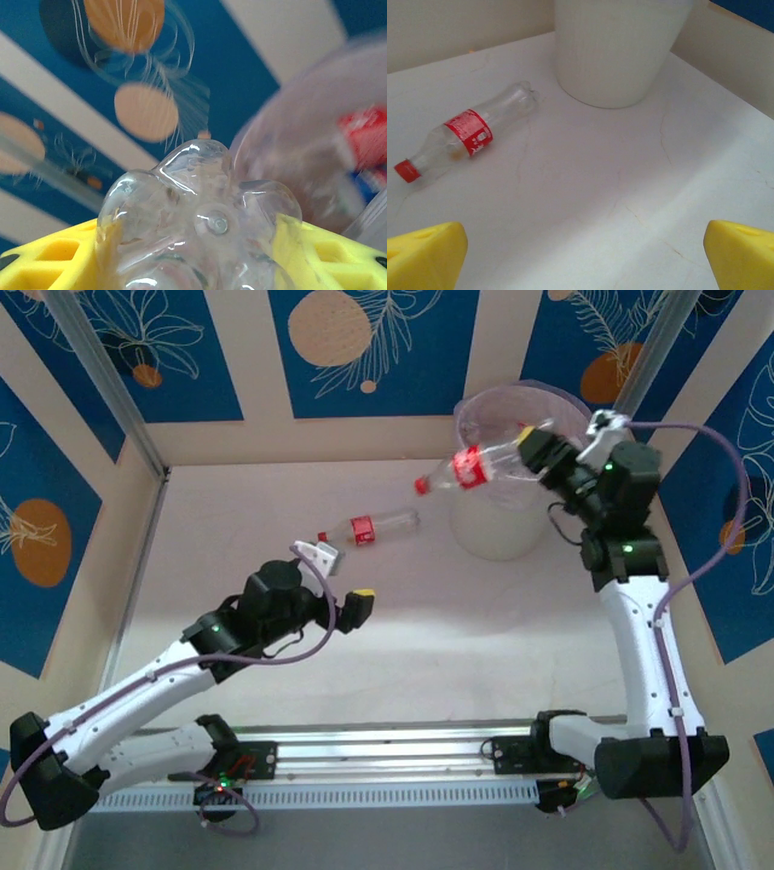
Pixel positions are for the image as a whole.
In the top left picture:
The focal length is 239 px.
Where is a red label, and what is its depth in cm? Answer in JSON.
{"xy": [366, 136], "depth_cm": 23.8}
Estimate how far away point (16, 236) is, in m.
0.727
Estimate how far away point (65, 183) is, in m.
0.879
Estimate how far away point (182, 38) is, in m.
0.444
